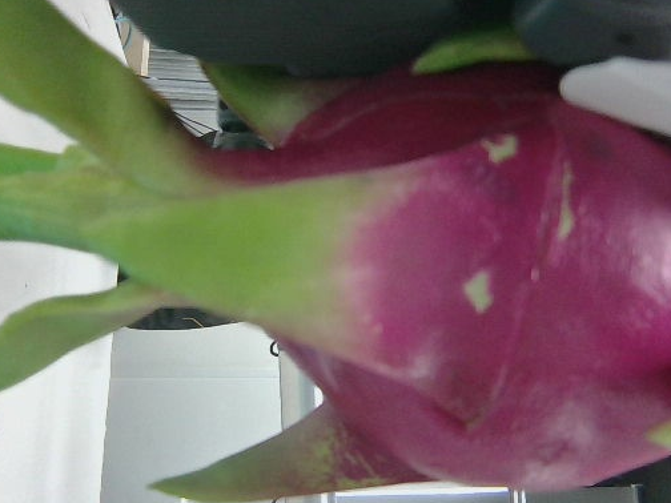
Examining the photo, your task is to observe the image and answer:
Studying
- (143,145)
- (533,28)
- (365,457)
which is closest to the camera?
(533,28)

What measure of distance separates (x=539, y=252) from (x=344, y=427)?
59 millimetres

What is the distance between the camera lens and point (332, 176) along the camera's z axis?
3.21 inches

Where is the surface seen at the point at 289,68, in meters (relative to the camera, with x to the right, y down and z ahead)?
(-0.007, -0.028, 0.092)

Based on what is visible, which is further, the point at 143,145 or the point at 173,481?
the point at 173,481

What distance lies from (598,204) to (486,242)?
14mm

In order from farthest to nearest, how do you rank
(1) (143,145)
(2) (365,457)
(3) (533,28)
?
(2) (365,457) → (1) (143,145) → (3) (533,28)

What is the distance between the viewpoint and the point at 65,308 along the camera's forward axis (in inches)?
4.61

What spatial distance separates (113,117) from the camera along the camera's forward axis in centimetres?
9.3

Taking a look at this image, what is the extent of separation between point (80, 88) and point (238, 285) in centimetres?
4.0

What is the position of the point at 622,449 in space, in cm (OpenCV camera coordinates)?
(4.1, 2.9, 9.0)

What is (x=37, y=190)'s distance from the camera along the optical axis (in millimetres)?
102

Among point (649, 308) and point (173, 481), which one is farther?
point (173, 481)

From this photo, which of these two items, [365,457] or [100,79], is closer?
[100,79]

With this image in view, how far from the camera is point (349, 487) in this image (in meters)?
0.119

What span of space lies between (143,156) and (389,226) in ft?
0.134

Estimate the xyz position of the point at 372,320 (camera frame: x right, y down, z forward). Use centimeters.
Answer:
(0.5, 0.9, 8.1)

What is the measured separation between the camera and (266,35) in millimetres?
83

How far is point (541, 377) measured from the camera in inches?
3.22

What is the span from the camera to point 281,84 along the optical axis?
3.66 inches

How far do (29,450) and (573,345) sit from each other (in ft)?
2.889

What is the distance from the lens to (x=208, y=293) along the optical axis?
84 millimetres

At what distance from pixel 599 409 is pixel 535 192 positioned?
0.032 meters
